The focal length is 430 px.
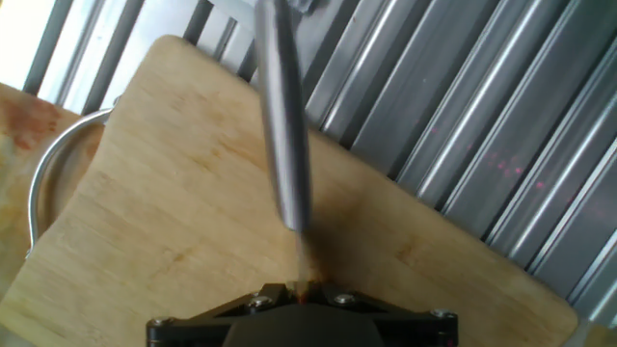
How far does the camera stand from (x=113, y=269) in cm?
29.1

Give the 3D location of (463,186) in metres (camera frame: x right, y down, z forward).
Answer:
(0.103, 0.012, 0.295)

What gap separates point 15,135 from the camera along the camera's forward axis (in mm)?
287

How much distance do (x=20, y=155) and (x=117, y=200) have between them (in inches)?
2.92

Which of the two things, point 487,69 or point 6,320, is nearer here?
point 487,69

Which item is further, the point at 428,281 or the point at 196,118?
the point at 428,281

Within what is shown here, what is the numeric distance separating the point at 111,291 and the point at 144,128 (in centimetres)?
11.4

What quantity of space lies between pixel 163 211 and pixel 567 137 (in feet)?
0.88

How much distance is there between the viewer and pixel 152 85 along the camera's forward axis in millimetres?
266

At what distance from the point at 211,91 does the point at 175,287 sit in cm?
13.4

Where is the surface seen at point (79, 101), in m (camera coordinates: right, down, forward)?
(-0.151, -0.044, 0.285)

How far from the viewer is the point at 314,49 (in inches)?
10.91

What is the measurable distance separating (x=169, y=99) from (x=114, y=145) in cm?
4.6

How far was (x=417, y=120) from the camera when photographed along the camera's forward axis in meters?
0.29

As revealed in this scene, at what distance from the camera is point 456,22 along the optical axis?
0.27 metres

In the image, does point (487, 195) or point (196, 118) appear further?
point (487, 195)

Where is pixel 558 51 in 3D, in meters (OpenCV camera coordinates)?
(0.156, -0.074, 0.276)

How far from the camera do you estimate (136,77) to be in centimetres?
26.5

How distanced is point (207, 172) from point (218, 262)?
6.2 centimetres

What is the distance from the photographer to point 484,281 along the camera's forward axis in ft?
0.96

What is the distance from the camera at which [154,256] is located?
0.29 m
